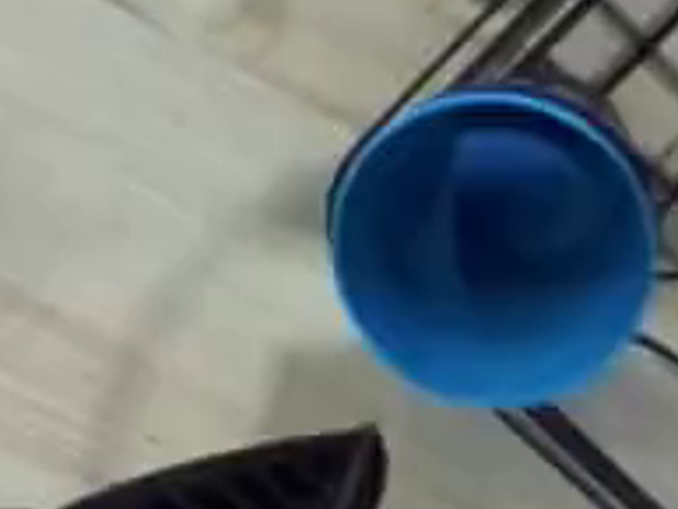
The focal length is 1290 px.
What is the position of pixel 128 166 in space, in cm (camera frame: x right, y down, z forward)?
(-6.5, -2.8, 44.6)

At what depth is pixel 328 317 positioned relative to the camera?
449 millimetres

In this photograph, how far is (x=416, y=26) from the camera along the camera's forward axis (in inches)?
17.83

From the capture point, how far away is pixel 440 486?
0.451m

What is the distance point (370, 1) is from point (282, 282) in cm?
9.9

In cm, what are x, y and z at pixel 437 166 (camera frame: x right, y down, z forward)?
(2.9, -2.5, 37.8)

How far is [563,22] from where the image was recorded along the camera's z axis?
44.6cm

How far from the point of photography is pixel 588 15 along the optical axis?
1.501 feet

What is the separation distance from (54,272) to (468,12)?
161 millimetres

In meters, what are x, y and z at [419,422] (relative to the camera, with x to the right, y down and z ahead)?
(0.028, 0.058, 0.450)

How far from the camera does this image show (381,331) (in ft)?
1.109

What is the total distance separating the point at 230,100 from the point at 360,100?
0.042m

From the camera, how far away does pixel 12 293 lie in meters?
0.443

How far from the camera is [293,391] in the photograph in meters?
0.448

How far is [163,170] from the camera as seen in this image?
0.446m
